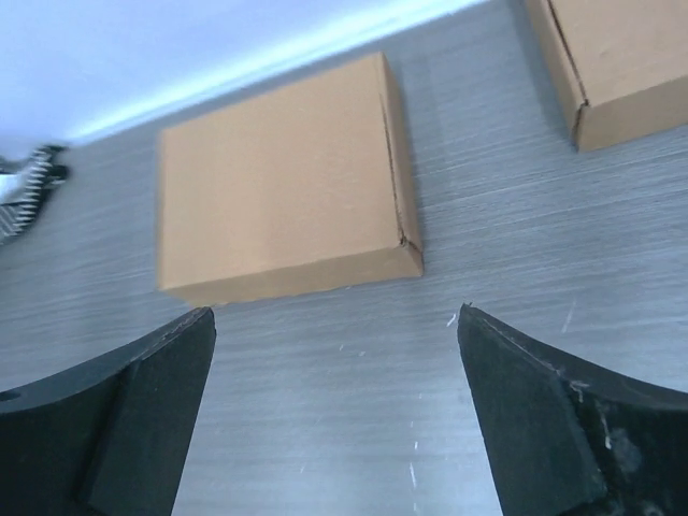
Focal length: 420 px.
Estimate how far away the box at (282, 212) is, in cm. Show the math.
Real span ≈ 20.1 cm
Edges: (264, 94), (295, 294)
Span in pixels = sqrt((295 - 264)^2 + (294 - 94)^2) = 202 px
Distance = focal length * real span / span in pixels = 420 * 20.1 / 202 = 41.8 cm
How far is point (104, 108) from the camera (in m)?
0.577
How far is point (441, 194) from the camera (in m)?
0.395
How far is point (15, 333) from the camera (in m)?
0.594
